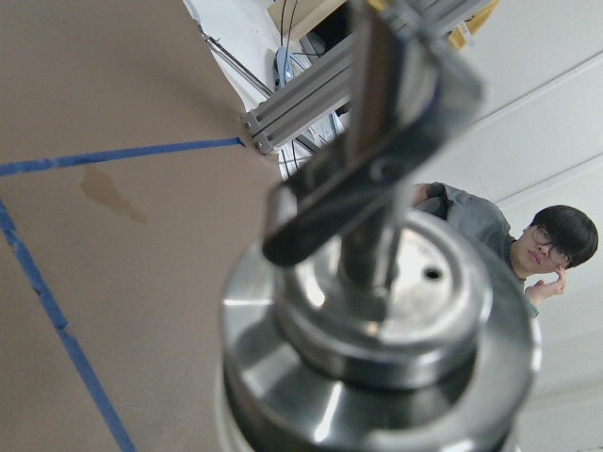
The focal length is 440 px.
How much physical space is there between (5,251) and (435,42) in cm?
32.8

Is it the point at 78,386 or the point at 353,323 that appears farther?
the point at 78,386

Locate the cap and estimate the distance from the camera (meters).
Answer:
(377, 349), 0.115 meters

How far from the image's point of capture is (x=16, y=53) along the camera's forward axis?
15.31 inches

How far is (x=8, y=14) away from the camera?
0.40 metres

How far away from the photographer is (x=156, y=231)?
16.83 inches

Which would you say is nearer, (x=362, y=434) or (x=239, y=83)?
(x=362, y=434)

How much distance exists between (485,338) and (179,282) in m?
0.34

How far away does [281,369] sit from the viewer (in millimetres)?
122

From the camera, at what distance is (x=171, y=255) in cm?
42.9

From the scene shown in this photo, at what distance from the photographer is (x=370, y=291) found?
0.423 feet

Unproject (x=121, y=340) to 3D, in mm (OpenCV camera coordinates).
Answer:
(-145, 93, 349)

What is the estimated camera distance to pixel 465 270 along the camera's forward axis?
0.13 metres

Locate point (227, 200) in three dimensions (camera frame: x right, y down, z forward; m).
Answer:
(-0.093, -0.030, 0.537)

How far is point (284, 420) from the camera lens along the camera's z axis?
0.11m

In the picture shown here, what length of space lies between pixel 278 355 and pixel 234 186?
449 millimetres

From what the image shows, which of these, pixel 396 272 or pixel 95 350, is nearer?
pixel 396 272

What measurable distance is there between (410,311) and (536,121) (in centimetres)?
235.0
